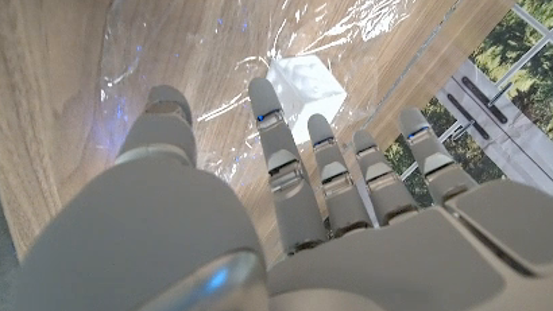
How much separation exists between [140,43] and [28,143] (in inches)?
3.38

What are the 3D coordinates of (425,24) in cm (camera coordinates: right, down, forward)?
(19.8, -15.9, 37.5)

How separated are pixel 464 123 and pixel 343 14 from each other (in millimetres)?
511

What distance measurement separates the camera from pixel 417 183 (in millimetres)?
740

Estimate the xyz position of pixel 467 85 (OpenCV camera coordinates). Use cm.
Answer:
(41.9, -14.1, 60.8)

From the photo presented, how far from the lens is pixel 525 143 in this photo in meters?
0.541

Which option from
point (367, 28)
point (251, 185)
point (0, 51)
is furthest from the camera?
point (251, 185)

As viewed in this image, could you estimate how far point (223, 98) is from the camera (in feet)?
0.864

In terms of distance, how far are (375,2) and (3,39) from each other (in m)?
0.268

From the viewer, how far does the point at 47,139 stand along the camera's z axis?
202 millimetres

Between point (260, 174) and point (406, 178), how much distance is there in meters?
0.499

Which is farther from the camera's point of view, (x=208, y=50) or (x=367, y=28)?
(x=367, y=28)

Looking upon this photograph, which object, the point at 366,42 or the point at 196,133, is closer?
the point at 196,133

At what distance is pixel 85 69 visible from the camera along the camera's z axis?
18.2 cm

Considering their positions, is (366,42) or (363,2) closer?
(363,2)

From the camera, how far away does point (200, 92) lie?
0.243 metres

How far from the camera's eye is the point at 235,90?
26.4 centimetres

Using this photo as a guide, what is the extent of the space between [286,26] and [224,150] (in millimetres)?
138

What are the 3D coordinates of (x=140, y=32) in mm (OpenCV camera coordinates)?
(-75, -64, 182)

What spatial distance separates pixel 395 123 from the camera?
64.1 centimetres

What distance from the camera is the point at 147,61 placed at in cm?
19.8

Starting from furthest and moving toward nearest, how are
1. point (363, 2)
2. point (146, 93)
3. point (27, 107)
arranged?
point (363, 2)
point (146, 93)
point (27, 107)

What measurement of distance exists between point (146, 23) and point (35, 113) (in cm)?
7.7
